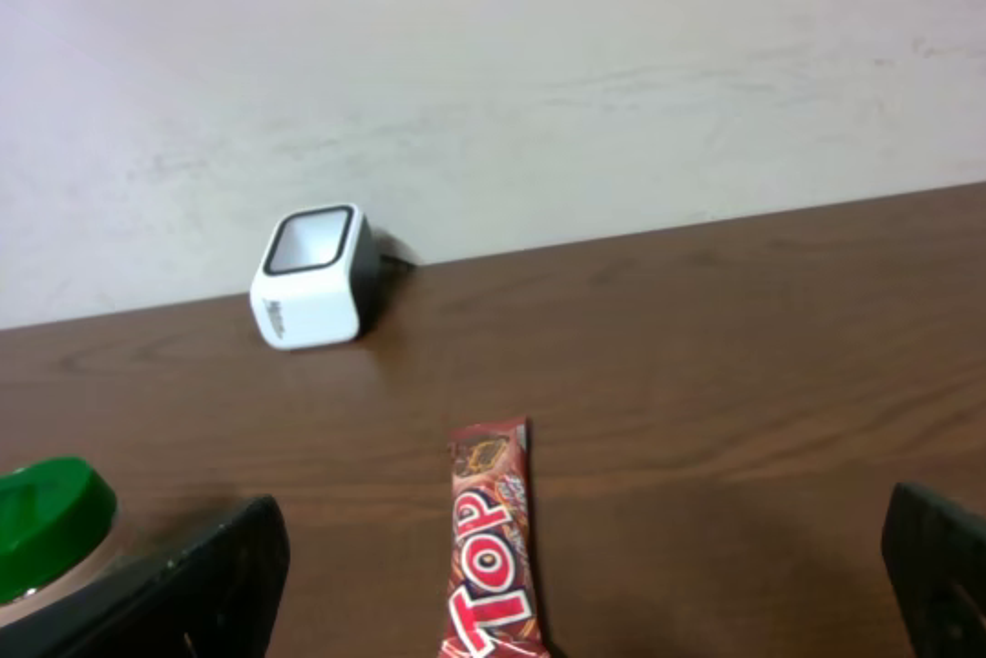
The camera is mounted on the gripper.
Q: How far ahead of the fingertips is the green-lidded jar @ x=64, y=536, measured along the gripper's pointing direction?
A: Roughly 112 mm.
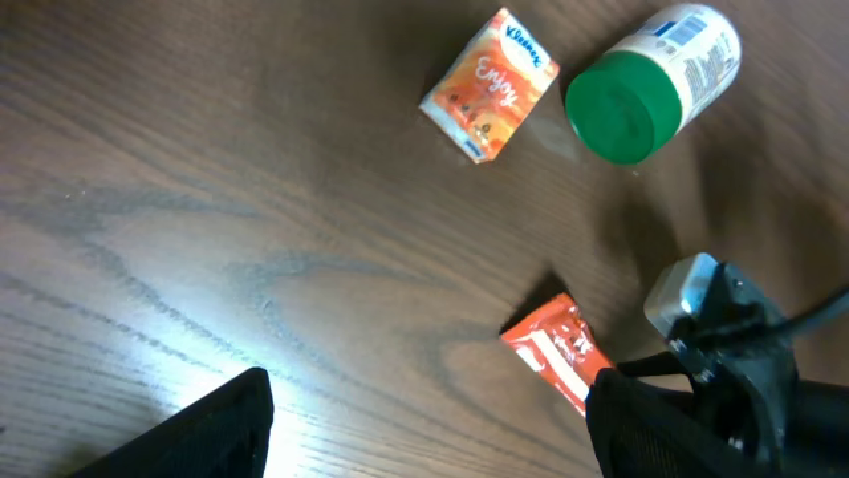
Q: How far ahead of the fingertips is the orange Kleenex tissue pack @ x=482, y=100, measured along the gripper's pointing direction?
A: Roughly 180 mm.
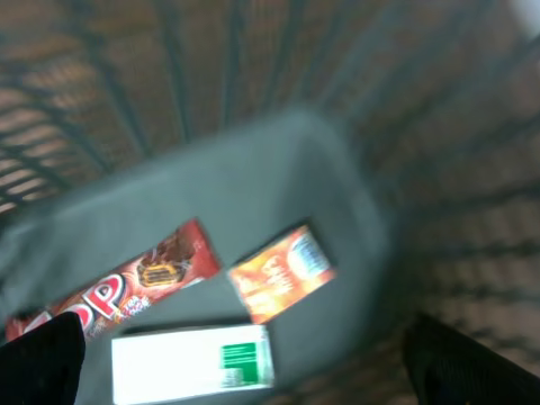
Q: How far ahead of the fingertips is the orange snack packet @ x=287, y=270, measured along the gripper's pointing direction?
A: Roughly 180 mm.
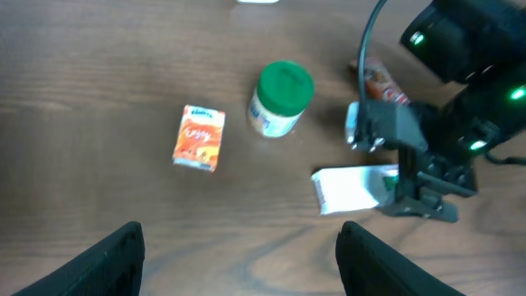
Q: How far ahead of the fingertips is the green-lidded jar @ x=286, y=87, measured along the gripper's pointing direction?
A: Roughly 260 mm.
